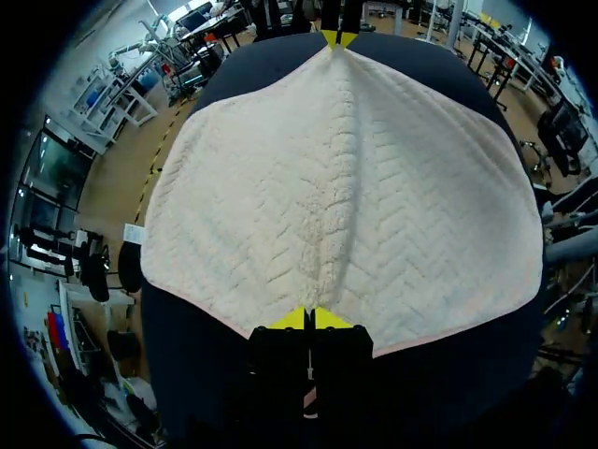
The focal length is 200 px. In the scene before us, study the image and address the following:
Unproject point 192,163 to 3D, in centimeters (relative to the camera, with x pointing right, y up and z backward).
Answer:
(-17.8, 10.6, -25.9)

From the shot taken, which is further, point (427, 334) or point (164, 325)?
point (164, 325)

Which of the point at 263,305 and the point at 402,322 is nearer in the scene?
the point at 402,322

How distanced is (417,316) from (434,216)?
3.52 inches

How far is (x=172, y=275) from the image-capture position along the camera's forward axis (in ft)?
0.730

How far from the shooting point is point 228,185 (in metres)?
0.228

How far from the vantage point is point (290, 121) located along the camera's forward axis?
0.695 feet

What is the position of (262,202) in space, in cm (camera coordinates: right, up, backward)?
(-4.3, 2.8, -18.7)

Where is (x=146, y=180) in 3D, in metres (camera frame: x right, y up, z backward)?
(-1.351, 0.433, -1.226)

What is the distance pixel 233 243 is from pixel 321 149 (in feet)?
0.414

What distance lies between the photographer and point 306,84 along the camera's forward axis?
0.721 feet

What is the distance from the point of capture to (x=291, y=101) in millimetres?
231

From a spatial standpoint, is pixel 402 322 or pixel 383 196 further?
pixel 383 196

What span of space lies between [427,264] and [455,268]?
3.2cm

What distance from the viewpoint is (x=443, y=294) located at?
13.5 centimetres

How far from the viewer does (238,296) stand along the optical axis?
0.174 metres

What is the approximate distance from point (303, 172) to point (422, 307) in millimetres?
161

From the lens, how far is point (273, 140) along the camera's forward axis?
0.222m

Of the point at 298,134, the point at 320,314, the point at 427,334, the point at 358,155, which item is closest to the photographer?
the point at 320,314

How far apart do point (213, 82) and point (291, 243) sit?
0.444 meters

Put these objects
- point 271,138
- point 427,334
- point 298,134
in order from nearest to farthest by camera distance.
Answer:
1. point 427,334
2. point 298,134
3. point 271,138

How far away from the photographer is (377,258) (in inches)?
5.87

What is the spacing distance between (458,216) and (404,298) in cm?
9.6
